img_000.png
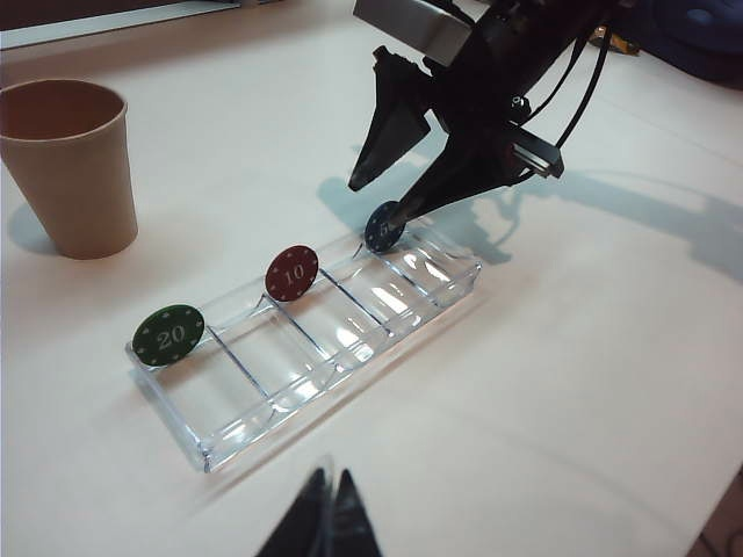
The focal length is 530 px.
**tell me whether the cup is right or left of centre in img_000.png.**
left

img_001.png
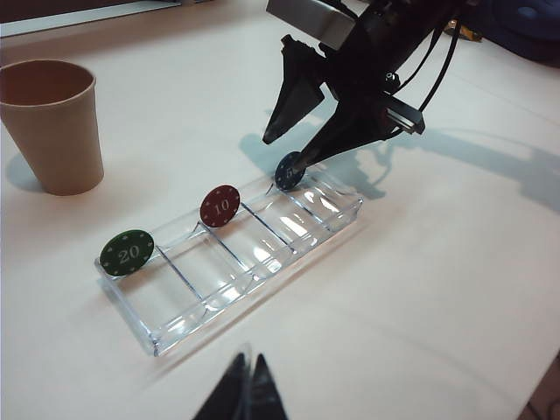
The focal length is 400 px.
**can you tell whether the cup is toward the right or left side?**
left

